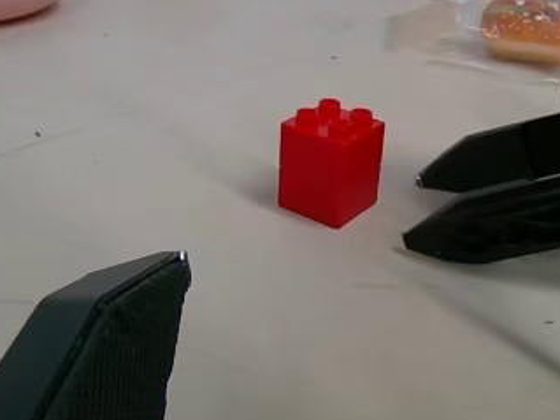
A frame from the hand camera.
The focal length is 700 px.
distance from the red cube seen at (329, 162) to pixel (422, 345)	8.6 centimeters
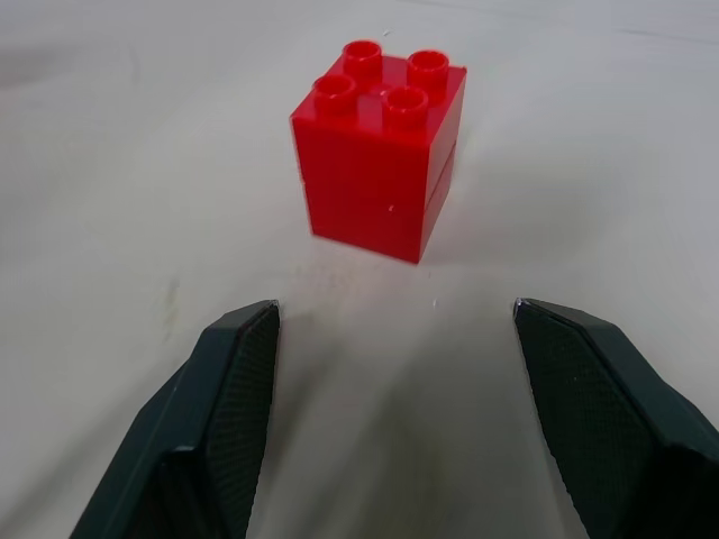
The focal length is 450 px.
distance from pixel (402, 506) to the red cube seen at (381, 163)	6.8 centimeters
